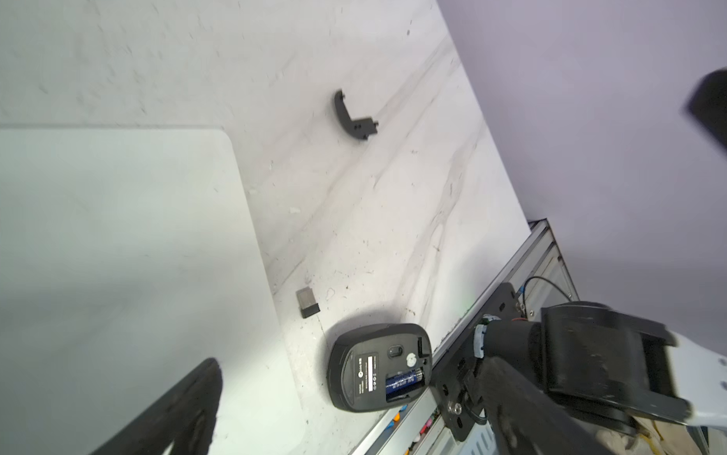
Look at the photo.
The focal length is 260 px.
**How far away does the laptop at x=110, y=258 sit from the point where this was shot?
a) 5.5 inches
b) 3.3 inches
c) 9.3 inches
d) 15.7 inches**
a

**So which is further, the marble table at x=372, y=222 or the upturned mouse at x=379, y=368?
a) the upturned mouse
b) the marble table**
b

**What's the range from the camera to the wireless mouse receiver at x=307, y=303?
a) 8.3 inches
b) 12.0 inches
c) 17.4 inches**
a

**What's the as-the-crow-flies distance from the upturned mouse at x=379, y=368 to the marble table at x=372, y=222?
a) 1.4 inches
b) 2.7 inches
c) 9.2 inches
d) 5.0 inches**
d

**At what distance from the camera does the spot at pixel x=516, y=301 appear?
a) 38.3 inches
b) 24.0 inches
c) 9.4 inches
d) 15.0 inches**
d

**Work out how far the spot at pixel x=48, y=20 is from the camera's viewpoint.
a) 25.3 inches
b) 6.1 inches
c) 3.0 inches
d) 12.4 inches**
b

